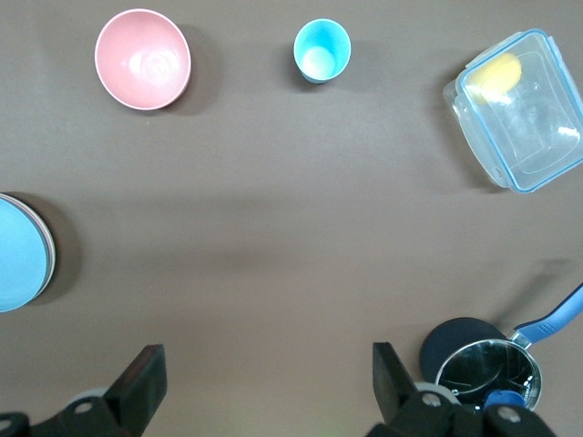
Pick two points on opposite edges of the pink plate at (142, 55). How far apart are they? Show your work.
Physical span ≈ 13.3 cm
Edges: (95, 59), (189, 59)
Span in pixels = 189 − 95 = 94 px
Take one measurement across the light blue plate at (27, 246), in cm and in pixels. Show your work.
Physical span ≈ 15.6 cm
Edges: (27, 207), (27, 302)
Span in pixels = 302 − 207 = 95 px
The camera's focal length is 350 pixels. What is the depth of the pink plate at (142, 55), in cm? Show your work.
Distance = focal length × physical span / span in pixels = 350 × 13.3 / 94 = 49.5 cm
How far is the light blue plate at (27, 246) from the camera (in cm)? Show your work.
Distance = focal length × physical span / span in pixels = 350 × 15.6 / 95 = 57.5 cm
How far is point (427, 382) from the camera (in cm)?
60.8
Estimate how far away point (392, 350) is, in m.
0.139
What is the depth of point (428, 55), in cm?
54.8
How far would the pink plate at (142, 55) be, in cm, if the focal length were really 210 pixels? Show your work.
Distance = focal length × physical span / span in pixels = 210 × 13.3 / 94 = 29.7 cm
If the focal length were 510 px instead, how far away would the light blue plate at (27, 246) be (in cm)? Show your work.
Distance = focal length × physical span / span in pixels = 510 × 15.6 / 95 = 83.7 cm
